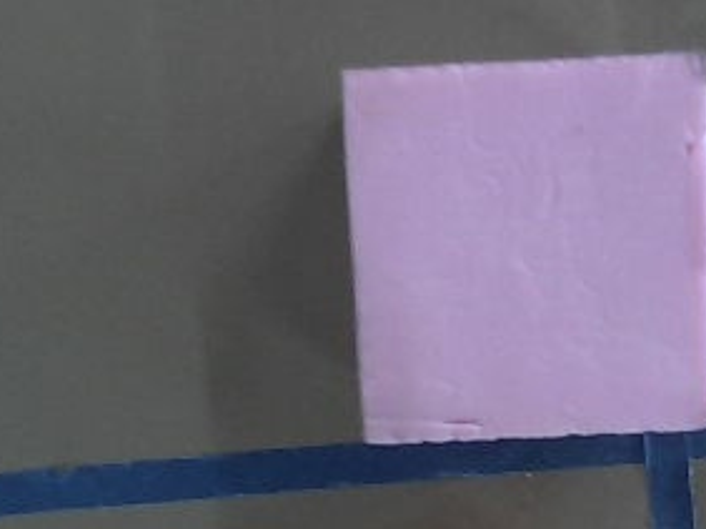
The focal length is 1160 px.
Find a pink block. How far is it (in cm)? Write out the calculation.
Pixel: (529, 246)
Opposite edges: (524, 60), (542, 436)
Size in the image = sqrt((542 - 524)**2 + (436 - 60)**2) = 376 px
True size ~ 6.4 cm
Depth = focal length * true size / size in the image = 1160 * 6.4 / 376 = 19.7 cm
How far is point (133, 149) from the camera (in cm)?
25.6
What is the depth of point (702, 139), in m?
0.195
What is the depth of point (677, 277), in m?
0.197
